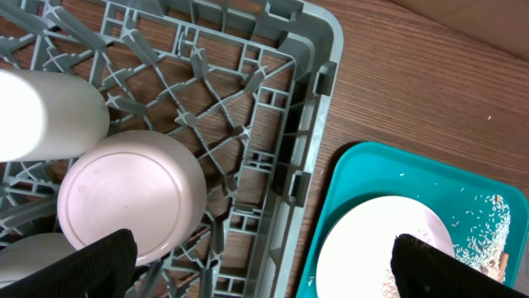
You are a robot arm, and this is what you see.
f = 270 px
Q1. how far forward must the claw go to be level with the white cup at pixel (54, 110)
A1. 9.6 centimeters

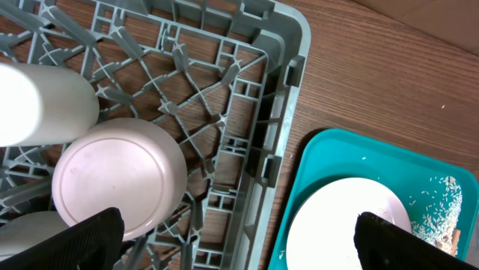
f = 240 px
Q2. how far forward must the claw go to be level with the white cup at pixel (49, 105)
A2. 9.5 centimeters

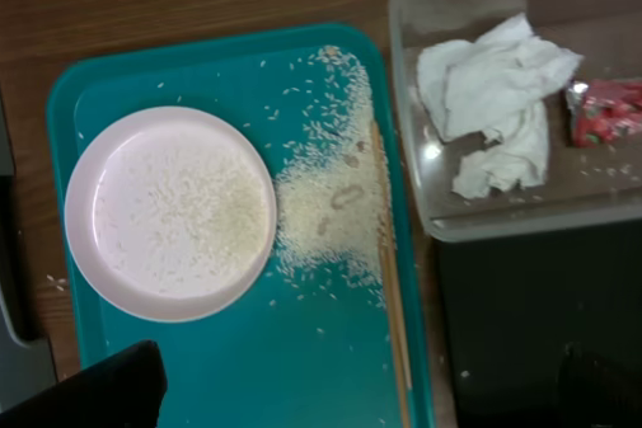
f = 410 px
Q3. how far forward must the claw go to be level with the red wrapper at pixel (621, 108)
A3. 27.9 centimeters

